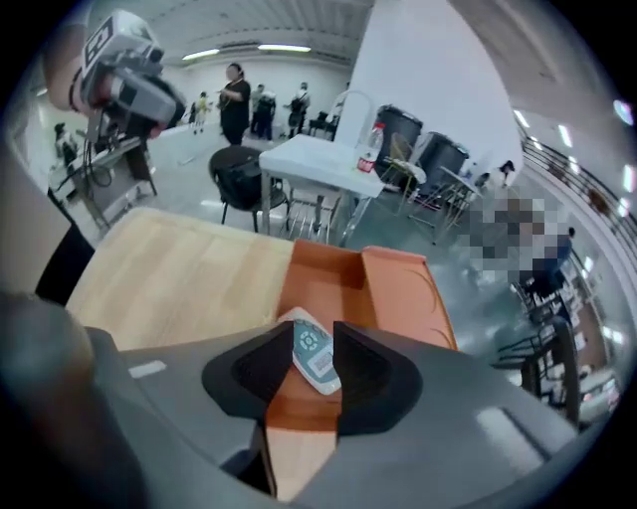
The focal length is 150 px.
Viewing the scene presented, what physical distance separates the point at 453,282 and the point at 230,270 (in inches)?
60.84

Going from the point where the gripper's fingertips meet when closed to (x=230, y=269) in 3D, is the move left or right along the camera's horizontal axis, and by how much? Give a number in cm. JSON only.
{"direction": "left", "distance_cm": 14.1}

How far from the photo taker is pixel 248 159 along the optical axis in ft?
3.207

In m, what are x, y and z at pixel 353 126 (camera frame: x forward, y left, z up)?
(1.308, -0.398, 1.315)

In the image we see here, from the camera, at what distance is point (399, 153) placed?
3.937ft

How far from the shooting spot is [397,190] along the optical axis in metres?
1.902

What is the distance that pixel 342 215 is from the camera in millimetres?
1229

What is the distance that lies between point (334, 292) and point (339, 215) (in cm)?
104.7

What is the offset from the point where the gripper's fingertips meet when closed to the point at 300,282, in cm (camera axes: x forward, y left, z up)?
(14.3, 2.0, -0.1)

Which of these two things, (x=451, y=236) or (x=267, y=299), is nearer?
(x=267, y=299)

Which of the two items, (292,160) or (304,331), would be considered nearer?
(304,331)

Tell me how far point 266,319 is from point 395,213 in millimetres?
1703

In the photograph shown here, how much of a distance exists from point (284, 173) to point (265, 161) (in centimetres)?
8.3

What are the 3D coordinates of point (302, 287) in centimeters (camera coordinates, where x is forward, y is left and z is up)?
(24.4, 2.3, -6.1)

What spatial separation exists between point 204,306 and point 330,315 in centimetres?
19.4

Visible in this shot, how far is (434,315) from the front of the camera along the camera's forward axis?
0.183 metres

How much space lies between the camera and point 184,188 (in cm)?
151.8

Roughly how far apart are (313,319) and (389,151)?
80.45 inches

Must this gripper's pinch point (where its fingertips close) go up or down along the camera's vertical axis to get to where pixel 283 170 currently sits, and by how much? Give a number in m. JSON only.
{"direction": "up", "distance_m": 0.347}

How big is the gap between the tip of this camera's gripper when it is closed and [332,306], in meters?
0.134

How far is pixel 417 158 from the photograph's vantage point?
1.800 metres

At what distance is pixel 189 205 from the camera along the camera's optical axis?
132.1 cm

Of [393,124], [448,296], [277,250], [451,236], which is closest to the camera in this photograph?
[277,250]

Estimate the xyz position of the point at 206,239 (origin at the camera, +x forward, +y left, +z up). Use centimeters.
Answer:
(26.9, 22.4, 2.4)

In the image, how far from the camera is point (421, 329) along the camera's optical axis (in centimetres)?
16.4

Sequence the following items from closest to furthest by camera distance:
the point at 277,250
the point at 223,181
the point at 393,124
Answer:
the point at 277,250
the point at 223,181
the point at 393,124

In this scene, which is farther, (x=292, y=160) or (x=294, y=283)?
(x=292, y=160)
